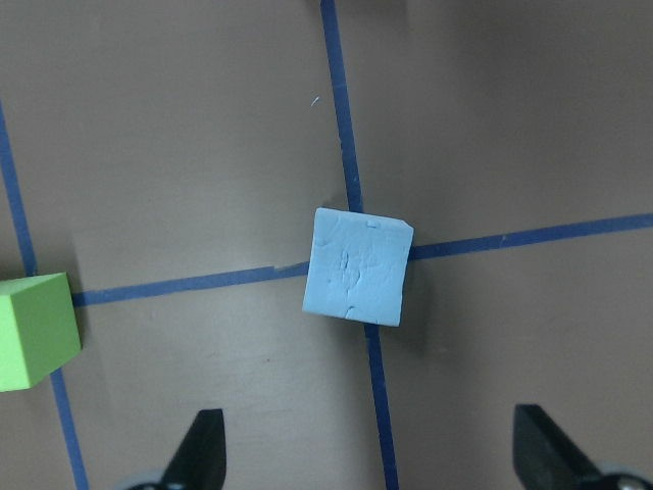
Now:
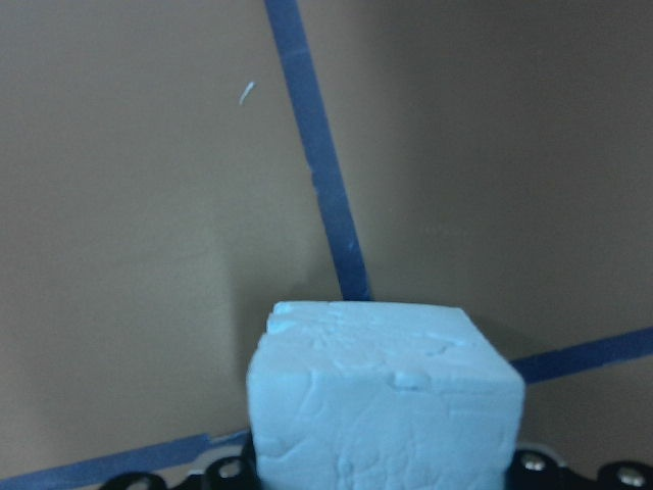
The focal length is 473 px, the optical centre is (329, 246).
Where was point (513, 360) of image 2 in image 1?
[426, 245]
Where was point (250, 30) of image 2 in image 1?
[320, 73]
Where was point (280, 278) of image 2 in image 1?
[319, 192]
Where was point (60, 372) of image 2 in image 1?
[205, 227]
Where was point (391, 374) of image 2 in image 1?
[366, 221]
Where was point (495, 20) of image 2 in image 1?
[433, 82]
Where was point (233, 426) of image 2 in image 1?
[286, 263]
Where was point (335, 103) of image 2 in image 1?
[355, 111]
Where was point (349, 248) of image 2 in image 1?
[354, 181]
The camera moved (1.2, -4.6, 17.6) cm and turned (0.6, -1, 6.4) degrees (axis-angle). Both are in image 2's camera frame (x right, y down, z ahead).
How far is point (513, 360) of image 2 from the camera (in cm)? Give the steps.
In image 1: (426, 245)
Lens distortion: small
Corrected for the turn = (426, 245) rotated by (-0.6, 1, -6.4) degrees = (434, 239)
Parallax in y = 239 - 360 = -121 px
Pixels from centre = 239 - 246 = -7 px
Depth = (focal length · move down - pixels from centre · move ahead) / parallax = (473 · (-4.6) - (-7) · 17.6) / (-121) = (-2175.8 - (-123.2)) / (-121) = -2052.6 / (-121) = 17.0 cm
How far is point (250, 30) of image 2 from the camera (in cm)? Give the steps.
In image 1: (320, 73)
Lens distortion: small
Corrected for the turn = (320, 73) rotated by (-0.6, 1, -6.4) degrees = (309, 80)
Parallax in x = 309 - 250 = 59 px
Pixels from centre = 309 - 329 = -20 px
Depth = (focal length · move right - pixels from centre · move ahead) / parallax = (473 · 1.2 - (-20) · 17.6) / 59 = (567.6 - (-352)) / 59 = 919.6 / 59 = 15.6 cm
